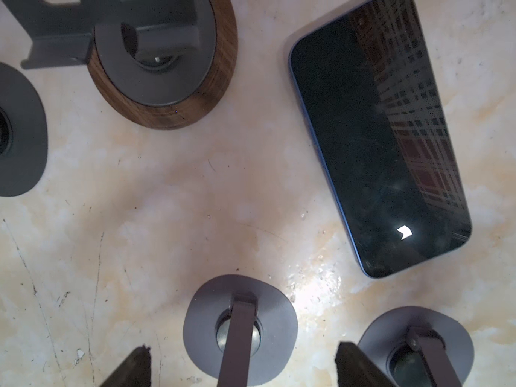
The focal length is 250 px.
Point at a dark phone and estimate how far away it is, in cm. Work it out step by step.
Location: (361, 72)
Edge pixels: (320, 157), (443, 115)
Apparent size = √((443 − 320)² + (157 − 115)²) = 130 px
Real size ≈ 7.3 cm
Depth = focal length × real size ÷ apparent size = 250 × 7.3 ÷ 130 = 14.0 cm
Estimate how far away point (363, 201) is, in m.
0.16
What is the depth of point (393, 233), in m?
0.16
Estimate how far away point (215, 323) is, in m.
0.19
